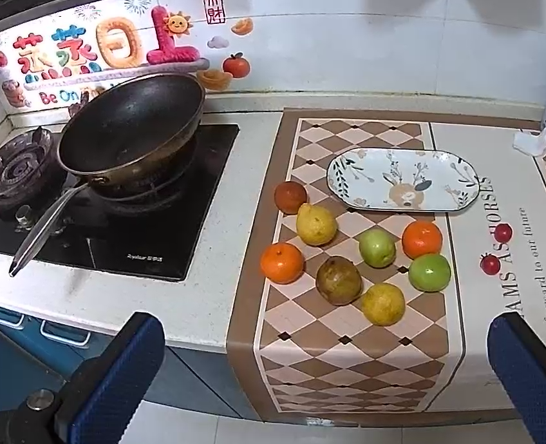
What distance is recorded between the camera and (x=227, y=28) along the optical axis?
750mm

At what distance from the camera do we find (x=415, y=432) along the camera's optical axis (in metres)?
1.057

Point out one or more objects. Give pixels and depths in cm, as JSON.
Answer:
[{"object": "black wok", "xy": [132, 133], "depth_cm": 77.7}, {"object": "brown pear", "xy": [339, 279], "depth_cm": 51.5}, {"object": "green apple", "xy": [429, 272], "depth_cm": 51.7}, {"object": "dark red fruit", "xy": [290, 195], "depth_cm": 63.9}, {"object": "yellow pear", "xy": [317, 224], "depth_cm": 58.2}, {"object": "stove", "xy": [109, 226], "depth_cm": 70.2}]

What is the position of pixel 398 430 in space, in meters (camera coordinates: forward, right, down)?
(1.072, 0.372, 0.663)

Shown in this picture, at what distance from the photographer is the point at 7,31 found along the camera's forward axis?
790 mm

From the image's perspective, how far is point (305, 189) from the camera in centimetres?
70.8

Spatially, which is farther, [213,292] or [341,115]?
[341,115]

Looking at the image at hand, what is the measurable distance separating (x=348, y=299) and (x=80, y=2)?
74.1cm

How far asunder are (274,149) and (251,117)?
13.5 cm

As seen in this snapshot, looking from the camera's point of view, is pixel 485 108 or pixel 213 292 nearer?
pixel 213 292

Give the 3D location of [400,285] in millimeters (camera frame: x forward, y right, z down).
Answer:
(554, 185, 95)

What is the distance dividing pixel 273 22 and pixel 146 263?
0.522 m

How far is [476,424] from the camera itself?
3.371 feet

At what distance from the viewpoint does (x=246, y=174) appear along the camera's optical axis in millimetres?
754

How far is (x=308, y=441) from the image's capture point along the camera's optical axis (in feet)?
3.595

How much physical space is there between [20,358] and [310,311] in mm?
943

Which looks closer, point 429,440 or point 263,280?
point 263,280

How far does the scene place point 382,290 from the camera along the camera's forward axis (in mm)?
502
